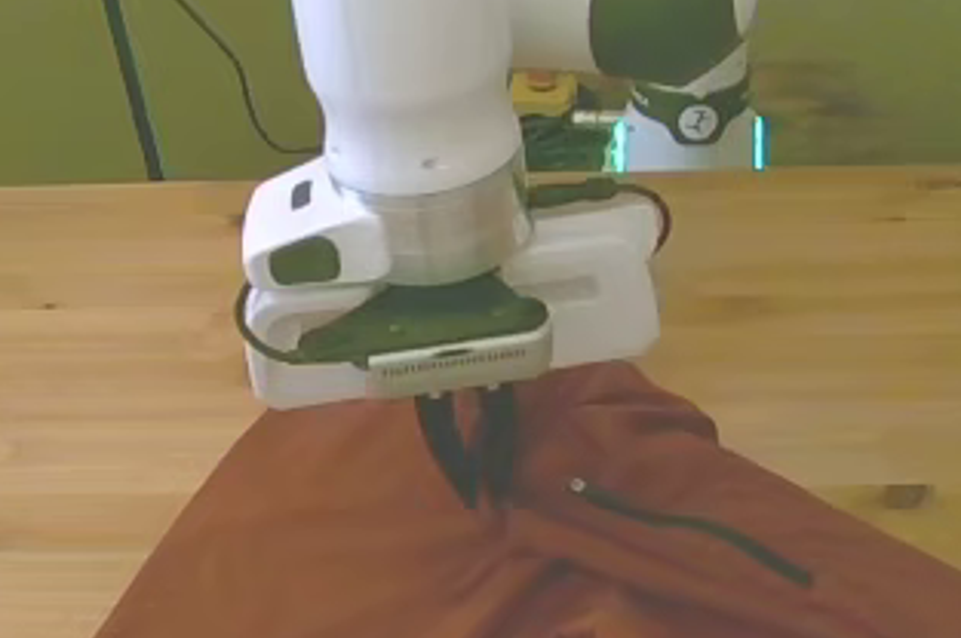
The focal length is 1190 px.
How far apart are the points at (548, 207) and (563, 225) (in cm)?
1.2
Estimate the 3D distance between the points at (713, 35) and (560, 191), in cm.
10.0
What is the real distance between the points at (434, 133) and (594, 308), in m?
0.135
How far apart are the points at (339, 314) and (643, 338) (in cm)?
14.8
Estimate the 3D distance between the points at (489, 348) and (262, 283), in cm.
11.6
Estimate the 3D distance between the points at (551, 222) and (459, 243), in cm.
6.2
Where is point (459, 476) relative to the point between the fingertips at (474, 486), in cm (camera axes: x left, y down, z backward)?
0.8, -0.9, 2.1
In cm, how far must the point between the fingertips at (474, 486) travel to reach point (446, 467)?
3.3
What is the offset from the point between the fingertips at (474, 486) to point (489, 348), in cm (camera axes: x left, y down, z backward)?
-1.0, -8.2, 7.7
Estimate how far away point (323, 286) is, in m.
0.539
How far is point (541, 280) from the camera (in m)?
0.564
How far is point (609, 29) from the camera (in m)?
0.510
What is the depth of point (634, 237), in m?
0.560
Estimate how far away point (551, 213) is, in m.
0.558
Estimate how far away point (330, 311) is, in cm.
56.2
